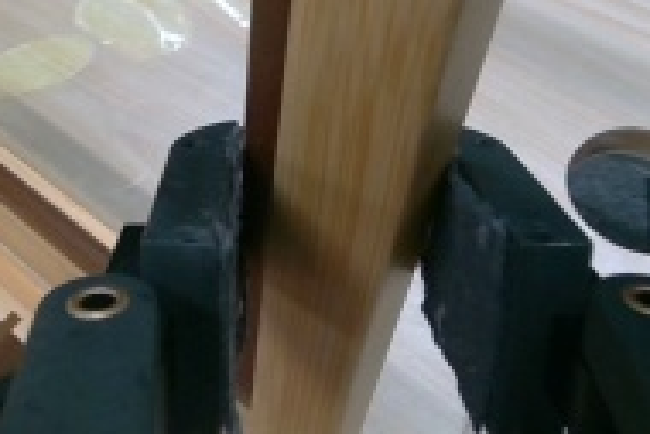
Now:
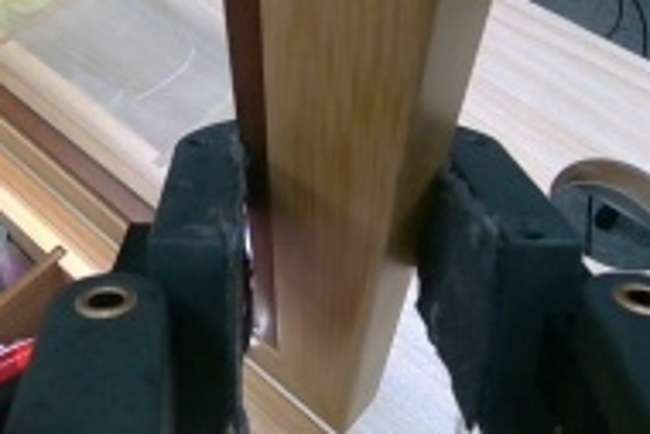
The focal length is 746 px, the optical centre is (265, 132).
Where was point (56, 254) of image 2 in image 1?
[10, 322]
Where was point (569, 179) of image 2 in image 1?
[591, 151]
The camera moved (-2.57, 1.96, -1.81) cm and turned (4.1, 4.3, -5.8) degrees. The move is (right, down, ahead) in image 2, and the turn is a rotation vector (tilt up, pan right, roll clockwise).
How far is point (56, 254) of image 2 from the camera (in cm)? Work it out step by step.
In image 1: (10, 322)
Lens distortion: small
Corrected for the turn = (10, 322) rotated by (-4.1, -4.3, 5.8) degrees = (-82, 355)
Disparity in x = -82 - 56 = -138 px
Pixels from centre = -82 - 265 = -347 px
Depth = (focal length * move right - pixels from centre * move ahead) / disparity = (746 * (-2.57) - (-347) * (-1.81)) / (-138) = (-1917.22 - 628.07) / (-138) = -2545.29 / (-138) = 18.4 cm
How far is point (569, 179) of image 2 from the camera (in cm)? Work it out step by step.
In image 1: (591, 151)
Lens distortion: small
Corrected for the turn = (591, 151) rotated by (-4.1, -4.3, 5.8) degrees = (522, 233)
Disparity in y = 233 - 179 = 54 px
Pixels from centre = 233 - 132 = 101 px
Depth = (focal length * move down - pixels from centre * move ahead) / disparity = (746 * 1.96 - 101 * (-1.81)) / 54 = (1462.16 - (-182.81)) / 54 = 1644.97 / 54 = 30.5 cm
